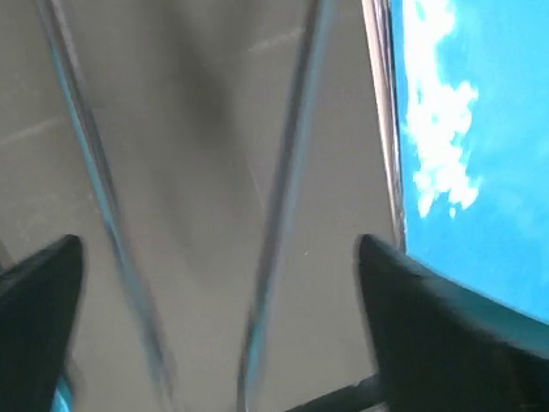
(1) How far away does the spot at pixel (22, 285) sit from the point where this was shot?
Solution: 10.1 centimeters
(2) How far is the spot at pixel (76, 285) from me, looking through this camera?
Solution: 13.9 centimeters
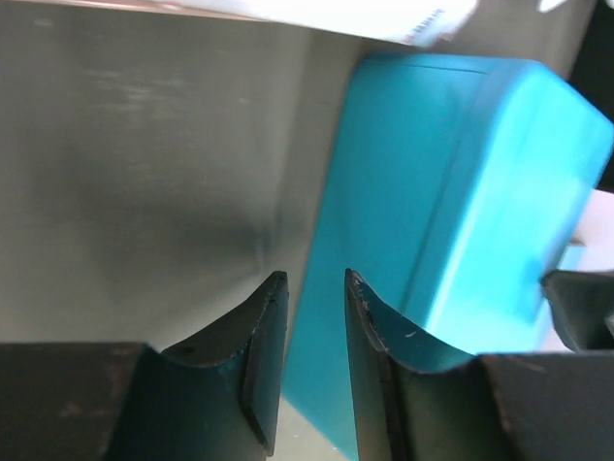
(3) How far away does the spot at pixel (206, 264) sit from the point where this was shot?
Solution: 13.5 centimeters
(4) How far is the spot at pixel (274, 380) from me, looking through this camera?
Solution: 10.5 centimeters
